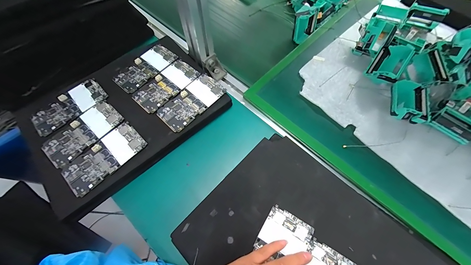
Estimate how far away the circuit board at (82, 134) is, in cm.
36.1
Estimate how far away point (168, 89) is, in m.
0.40
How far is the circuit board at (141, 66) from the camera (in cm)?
42.6
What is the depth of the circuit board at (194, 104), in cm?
39.1
